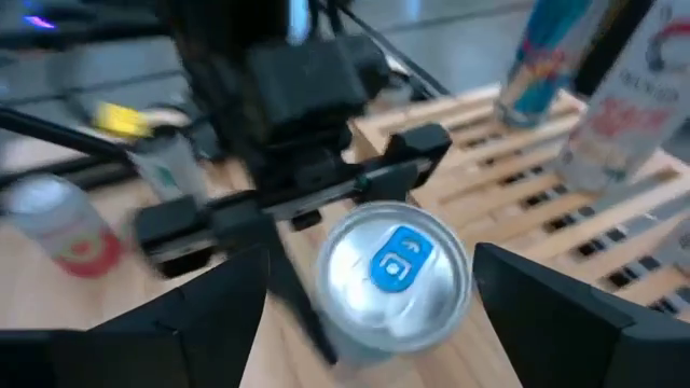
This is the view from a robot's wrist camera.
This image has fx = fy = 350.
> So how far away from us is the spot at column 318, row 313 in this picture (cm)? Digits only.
16.6
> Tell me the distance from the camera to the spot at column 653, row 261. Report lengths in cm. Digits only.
25.7
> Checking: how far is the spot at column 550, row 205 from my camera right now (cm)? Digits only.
29.1
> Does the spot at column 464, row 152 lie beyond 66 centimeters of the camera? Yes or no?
no
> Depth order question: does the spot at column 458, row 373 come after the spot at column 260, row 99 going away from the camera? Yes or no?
yes
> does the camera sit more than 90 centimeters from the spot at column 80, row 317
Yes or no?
no
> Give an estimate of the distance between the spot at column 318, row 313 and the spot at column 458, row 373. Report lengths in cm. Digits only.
26.7
